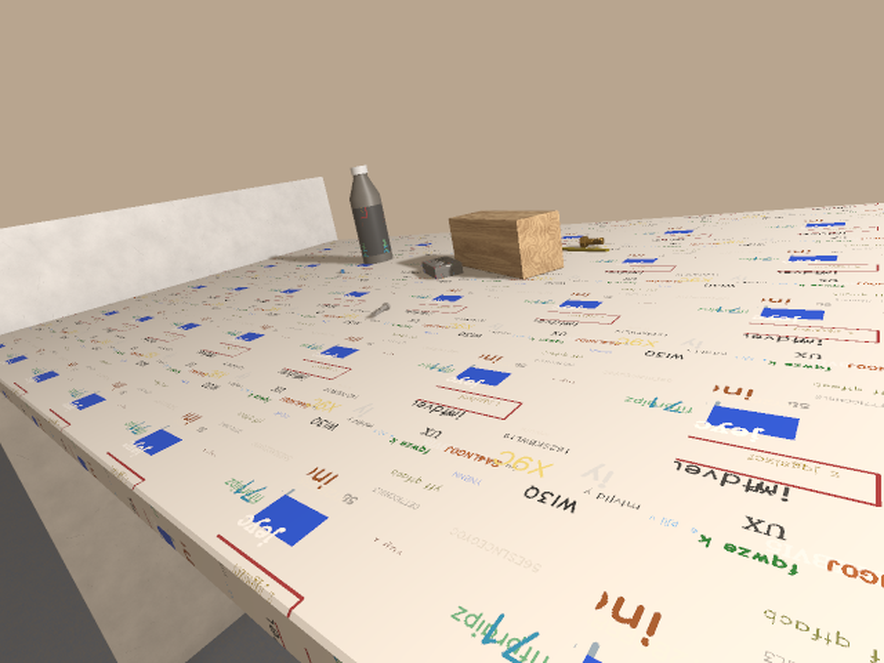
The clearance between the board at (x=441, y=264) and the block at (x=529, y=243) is 0.5 in.
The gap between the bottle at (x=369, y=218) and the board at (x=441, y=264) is 7.0 in.
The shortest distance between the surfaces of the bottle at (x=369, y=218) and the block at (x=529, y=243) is 7.7 in.
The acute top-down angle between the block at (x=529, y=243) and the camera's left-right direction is 64°.
